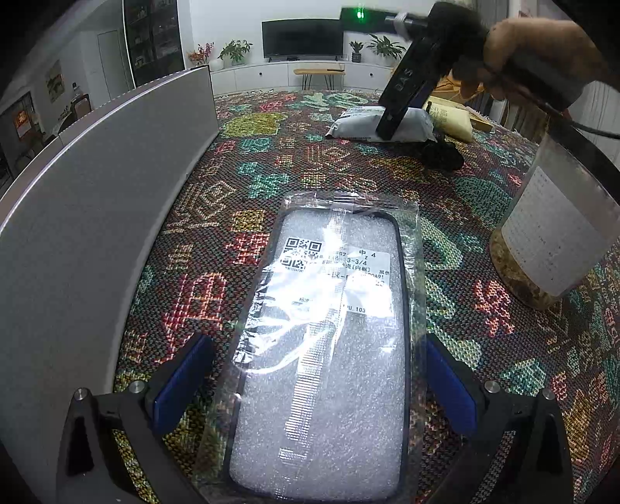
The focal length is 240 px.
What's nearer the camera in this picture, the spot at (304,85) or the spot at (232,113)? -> The spot at (232,113).
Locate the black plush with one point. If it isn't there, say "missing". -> missing
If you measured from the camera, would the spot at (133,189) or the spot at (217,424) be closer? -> The spot at (217,424).
